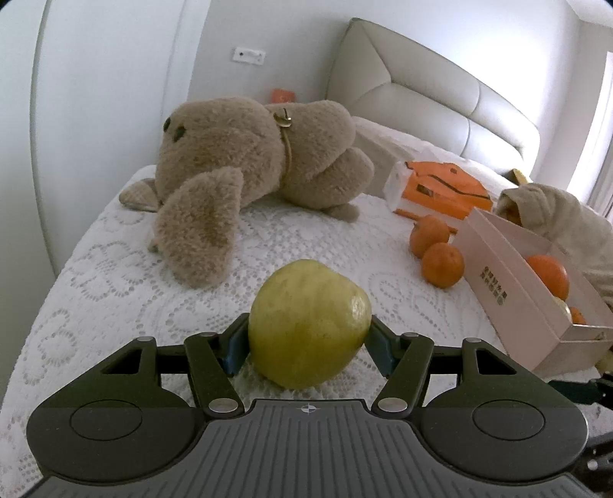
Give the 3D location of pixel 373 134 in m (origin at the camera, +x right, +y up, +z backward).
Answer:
(0.254, 0.460, -1.015)

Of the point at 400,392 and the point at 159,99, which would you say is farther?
the point at 159,99

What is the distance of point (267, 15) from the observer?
1.11m

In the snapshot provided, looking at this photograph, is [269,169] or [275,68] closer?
[269,169]

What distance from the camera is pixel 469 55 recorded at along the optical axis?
1.30 metres

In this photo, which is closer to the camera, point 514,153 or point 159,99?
point 159,99

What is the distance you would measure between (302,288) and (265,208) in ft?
0.62

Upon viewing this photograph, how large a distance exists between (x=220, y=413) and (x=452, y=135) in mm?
1848

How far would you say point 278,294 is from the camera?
4.66 inches

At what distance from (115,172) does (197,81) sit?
950mm

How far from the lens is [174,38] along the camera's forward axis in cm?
77.0

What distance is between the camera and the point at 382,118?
135.2 cm

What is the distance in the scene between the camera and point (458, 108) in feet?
4.64

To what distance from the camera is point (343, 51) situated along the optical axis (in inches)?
46.59

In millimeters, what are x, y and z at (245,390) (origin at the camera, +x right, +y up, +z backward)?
(-30, -66, -125)

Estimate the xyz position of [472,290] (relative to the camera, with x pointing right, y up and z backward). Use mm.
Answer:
(177, -39, -270)

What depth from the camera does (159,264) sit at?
18.1 centimetres

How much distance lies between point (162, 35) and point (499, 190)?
1.39m

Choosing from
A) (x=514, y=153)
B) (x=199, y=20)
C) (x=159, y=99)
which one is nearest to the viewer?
(x=159, y=99)

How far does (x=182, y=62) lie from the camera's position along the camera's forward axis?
997mm

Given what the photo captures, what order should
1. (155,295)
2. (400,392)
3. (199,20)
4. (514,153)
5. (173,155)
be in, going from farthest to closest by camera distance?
(514,153) → (199,20) → (173,155) → (155,295) → (400,392)

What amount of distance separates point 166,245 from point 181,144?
84 millimetres

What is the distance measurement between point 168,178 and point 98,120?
0.51m
